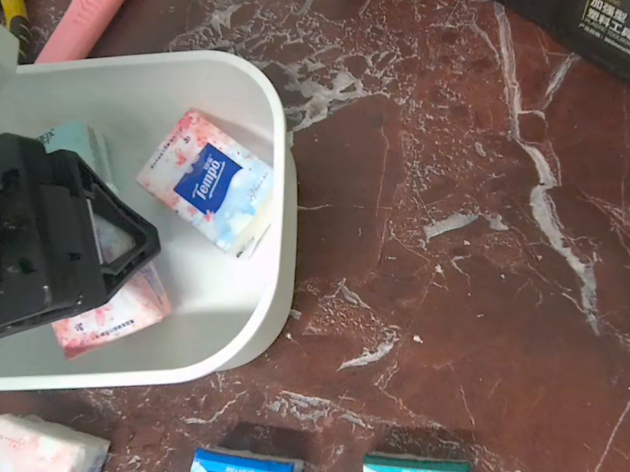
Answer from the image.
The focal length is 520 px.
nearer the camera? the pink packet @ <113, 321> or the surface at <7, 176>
The surface at <7, 176>
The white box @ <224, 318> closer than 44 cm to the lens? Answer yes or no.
Yes
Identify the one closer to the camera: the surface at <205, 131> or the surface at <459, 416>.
The surface at <459, 416>
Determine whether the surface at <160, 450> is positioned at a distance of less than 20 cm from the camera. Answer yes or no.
No
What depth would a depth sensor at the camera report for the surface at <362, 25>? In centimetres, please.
36.0 cm
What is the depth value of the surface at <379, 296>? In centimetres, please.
30.1 cm
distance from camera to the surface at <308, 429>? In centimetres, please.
29.0 cm
